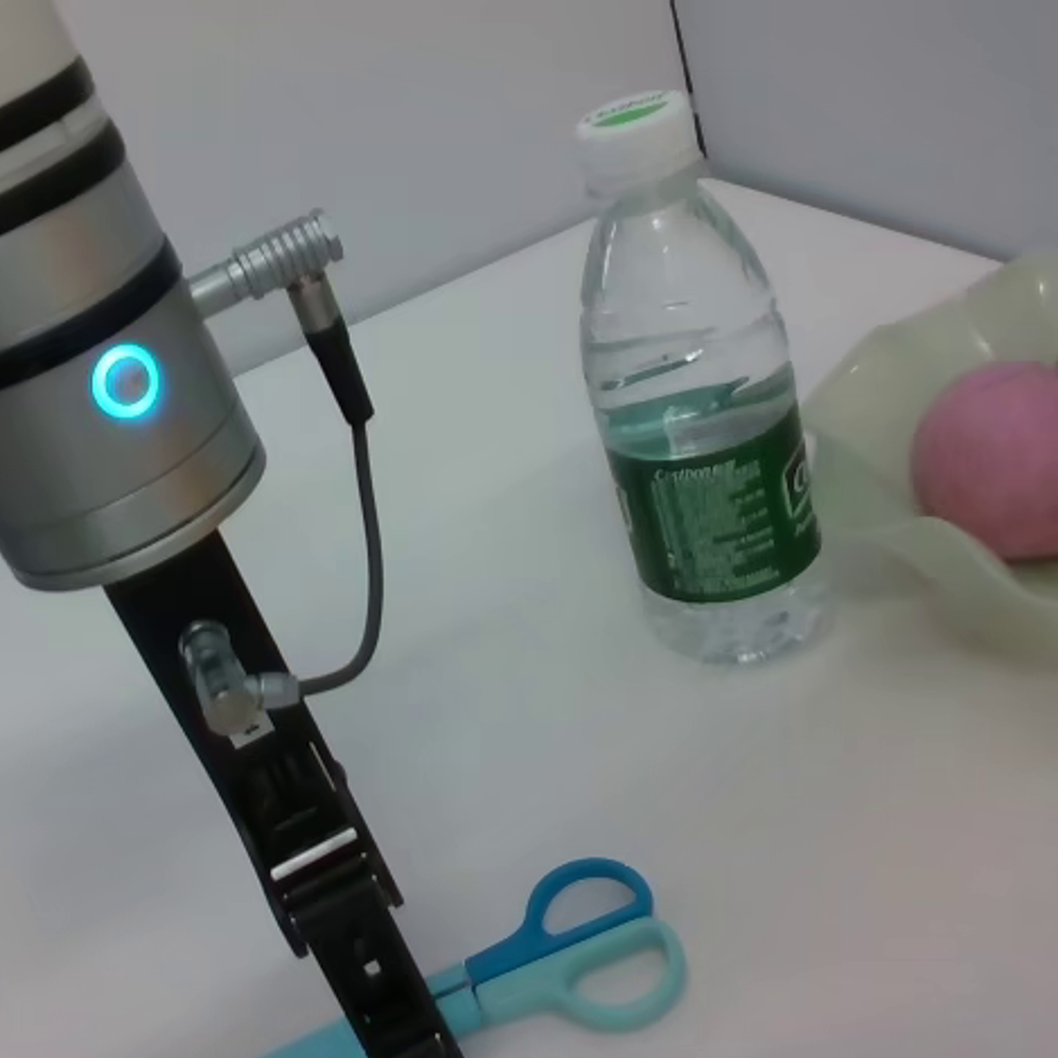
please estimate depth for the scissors about 36 centimeters
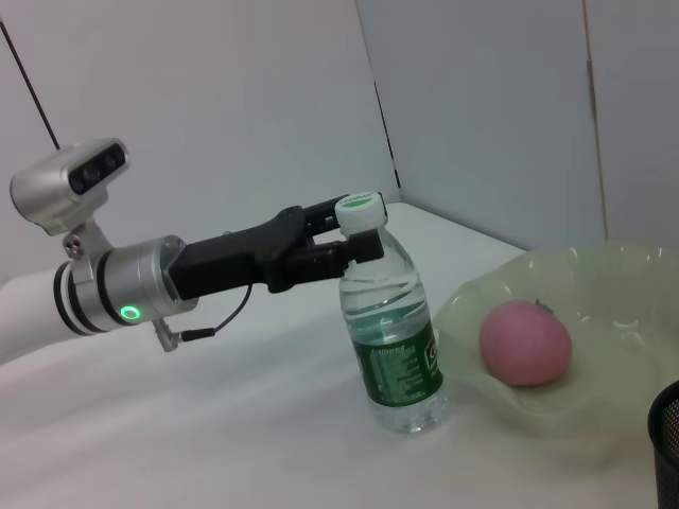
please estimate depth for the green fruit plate about 53 centimeters
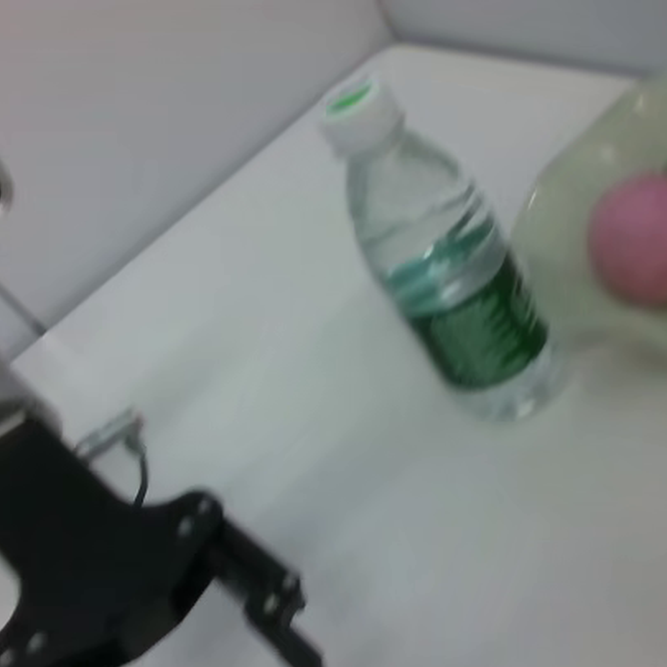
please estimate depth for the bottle about 43 centimeters
